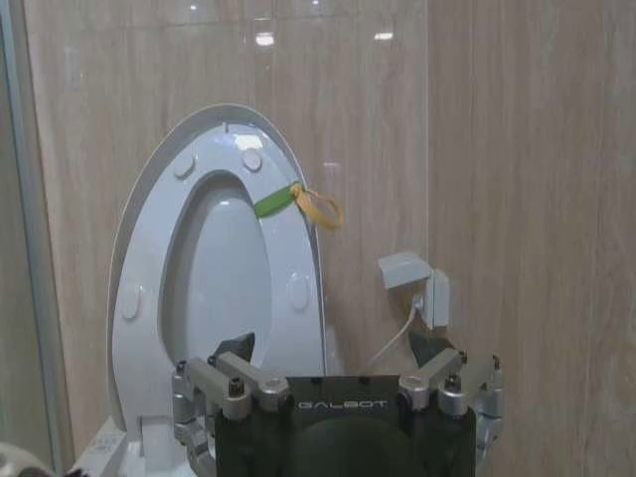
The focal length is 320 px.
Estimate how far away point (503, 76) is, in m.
0.526
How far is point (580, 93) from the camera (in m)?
0.375
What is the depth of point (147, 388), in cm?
56.9
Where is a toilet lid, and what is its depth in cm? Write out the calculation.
Pixel: (215, 267)
Opposite edges: (111, 269), (319, 262)
Apparent size = sqrt((319 - 111)^2 + (269 - 262)^2) = 208 px
Physical size ≈ 38.9 cm
Depth = focal length * physical size / apparent size = 320 * 38.9 / 208 = 59.8 cm
